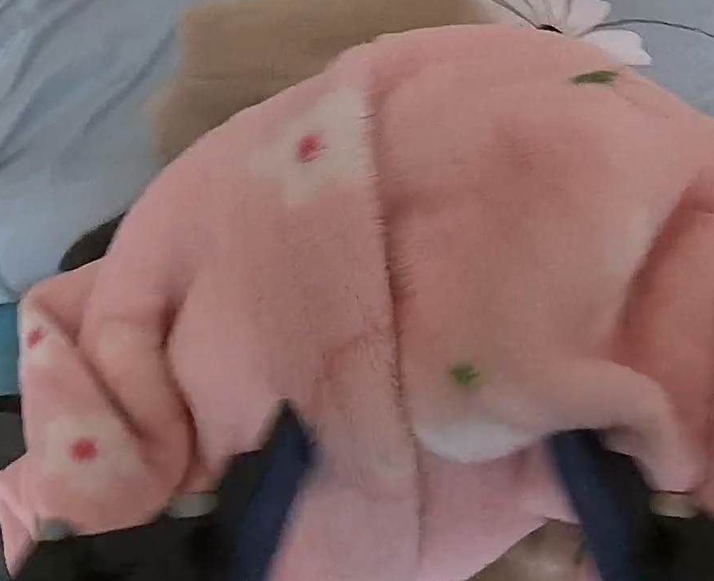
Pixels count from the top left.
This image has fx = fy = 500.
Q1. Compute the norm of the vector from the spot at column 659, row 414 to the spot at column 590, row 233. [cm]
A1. 3.7 centimetres

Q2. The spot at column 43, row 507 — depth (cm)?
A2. 11.9 centimetres

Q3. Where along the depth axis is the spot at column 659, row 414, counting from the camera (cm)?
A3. 7.7 centimetres

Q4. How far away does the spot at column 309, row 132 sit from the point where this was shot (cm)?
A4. 11.0 centimetres

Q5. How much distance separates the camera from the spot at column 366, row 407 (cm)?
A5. 10.3 centimetres

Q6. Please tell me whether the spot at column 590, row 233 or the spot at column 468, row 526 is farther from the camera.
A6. The spot at column 468, row 526

